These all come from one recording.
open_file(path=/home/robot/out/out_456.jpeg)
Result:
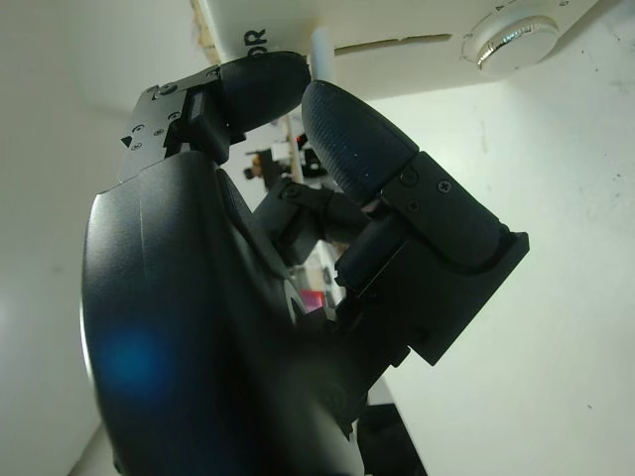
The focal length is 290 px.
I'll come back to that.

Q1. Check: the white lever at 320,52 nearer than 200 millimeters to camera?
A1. yep

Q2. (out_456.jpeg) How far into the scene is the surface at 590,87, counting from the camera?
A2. 147 millimeters

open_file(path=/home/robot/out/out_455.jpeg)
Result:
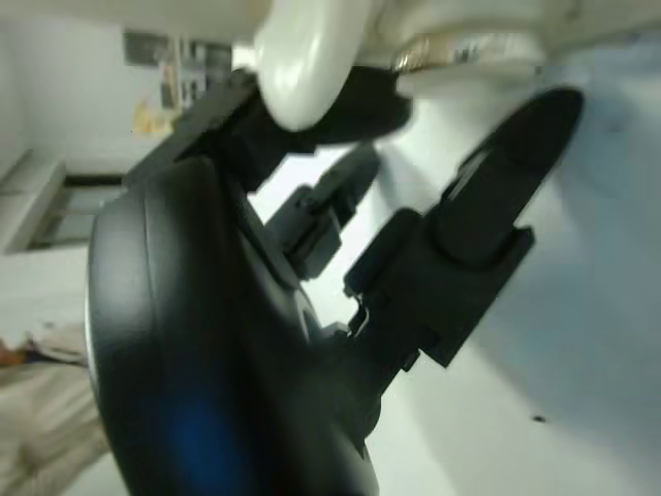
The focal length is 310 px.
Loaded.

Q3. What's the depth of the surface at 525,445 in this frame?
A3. 101 millimeters

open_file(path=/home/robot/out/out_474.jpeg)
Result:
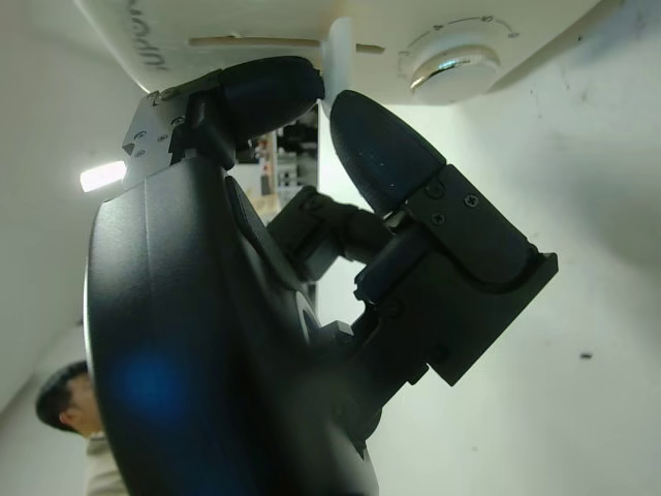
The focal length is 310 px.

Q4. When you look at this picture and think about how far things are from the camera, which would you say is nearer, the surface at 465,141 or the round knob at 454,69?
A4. the round knob at 454,69

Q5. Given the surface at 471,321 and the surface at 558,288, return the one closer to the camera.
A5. the surface at 471,321

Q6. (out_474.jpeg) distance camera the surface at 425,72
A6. 116 millimeters

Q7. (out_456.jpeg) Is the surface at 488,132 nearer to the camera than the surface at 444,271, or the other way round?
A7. the surface at 444,271

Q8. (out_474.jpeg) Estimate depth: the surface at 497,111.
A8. 160 millimeters

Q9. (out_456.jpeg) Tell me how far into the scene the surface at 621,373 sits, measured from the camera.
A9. 156 millimeters

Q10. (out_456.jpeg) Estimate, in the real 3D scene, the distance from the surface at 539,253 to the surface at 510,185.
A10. 51 millimeters

